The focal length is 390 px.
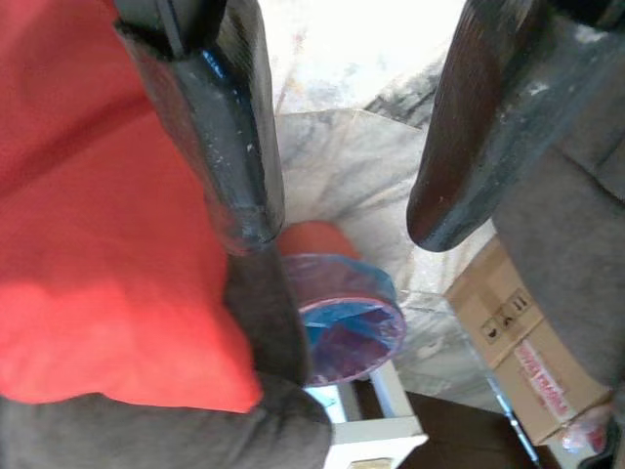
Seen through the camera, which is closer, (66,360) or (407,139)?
(66,360)

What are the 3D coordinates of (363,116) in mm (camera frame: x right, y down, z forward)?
(92, -227, 716)

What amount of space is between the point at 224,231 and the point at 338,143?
68.8 centimetres

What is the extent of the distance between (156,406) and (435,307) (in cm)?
99.1

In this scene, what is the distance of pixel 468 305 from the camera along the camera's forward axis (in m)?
1.020

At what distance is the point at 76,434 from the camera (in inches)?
10.33

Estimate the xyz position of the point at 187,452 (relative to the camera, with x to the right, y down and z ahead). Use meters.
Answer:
(-0.090, 0.153, 0.271)

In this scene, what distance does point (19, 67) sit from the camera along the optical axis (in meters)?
0.286

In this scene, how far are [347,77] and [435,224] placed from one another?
637 millimetres

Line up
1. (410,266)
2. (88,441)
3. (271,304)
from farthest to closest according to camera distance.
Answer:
(410,266) → (271,304) → (88,441)

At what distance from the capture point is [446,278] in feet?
3.487

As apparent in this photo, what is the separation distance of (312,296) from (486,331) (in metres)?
0.565

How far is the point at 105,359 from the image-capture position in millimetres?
234

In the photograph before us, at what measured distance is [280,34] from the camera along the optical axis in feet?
1.967

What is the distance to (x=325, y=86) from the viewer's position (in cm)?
66.7

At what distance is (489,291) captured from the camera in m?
0.965

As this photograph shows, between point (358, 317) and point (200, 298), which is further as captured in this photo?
point (358, 317)

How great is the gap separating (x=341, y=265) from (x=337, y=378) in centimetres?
27.3

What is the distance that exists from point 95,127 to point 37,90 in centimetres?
4.4

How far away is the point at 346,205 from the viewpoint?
33.30 inches

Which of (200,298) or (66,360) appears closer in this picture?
(66,360)

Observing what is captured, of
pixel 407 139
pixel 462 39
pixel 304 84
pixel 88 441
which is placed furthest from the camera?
pixel 407 139

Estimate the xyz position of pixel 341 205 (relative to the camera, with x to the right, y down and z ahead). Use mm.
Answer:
(59, -72, 844)
